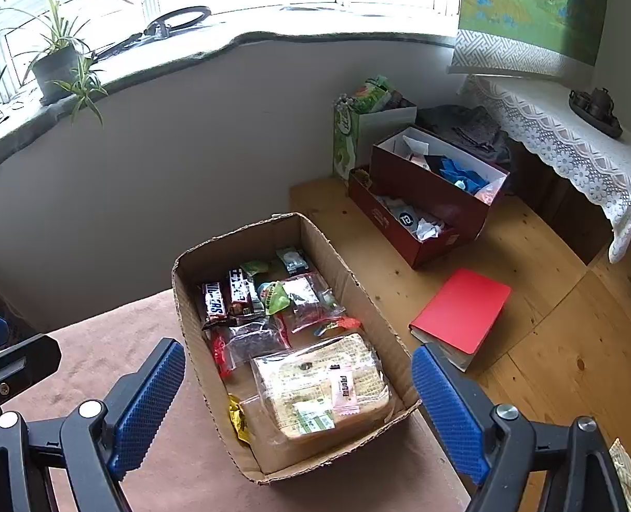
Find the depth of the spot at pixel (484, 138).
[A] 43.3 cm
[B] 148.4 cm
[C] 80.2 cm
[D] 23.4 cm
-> C
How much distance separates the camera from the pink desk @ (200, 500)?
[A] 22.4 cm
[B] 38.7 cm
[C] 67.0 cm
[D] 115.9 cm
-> A
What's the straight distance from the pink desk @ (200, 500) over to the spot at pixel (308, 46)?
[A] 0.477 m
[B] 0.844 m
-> B
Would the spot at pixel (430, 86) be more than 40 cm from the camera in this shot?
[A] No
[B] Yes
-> B
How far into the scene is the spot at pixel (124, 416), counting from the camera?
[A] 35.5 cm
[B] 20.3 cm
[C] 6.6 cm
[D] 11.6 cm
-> C
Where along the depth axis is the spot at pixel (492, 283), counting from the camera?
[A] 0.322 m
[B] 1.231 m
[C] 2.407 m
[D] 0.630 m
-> D
